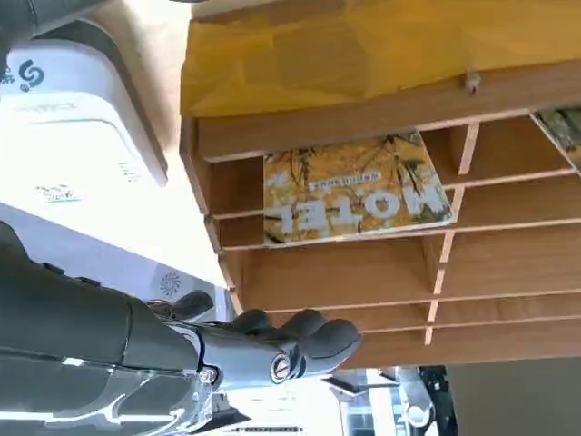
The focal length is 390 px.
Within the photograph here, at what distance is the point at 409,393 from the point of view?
1.847m

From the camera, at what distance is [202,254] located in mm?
443

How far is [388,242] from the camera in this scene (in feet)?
0.724

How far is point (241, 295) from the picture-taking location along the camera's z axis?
208 millimetres

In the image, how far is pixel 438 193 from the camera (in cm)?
11.8

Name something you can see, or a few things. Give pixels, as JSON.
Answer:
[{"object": "wooden divider rack", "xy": [507, 263]}]

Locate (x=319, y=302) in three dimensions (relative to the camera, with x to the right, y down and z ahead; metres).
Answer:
(0.015, 0.044, 0.210)

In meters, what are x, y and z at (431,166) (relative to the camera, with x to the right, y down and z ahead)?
(0.043, -0.016, 0.125)

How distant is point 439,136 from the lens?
0.158m

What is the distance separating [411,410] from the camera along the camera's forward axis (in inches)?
71.29

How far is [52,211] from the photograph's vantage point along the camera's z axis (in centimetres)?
25.0
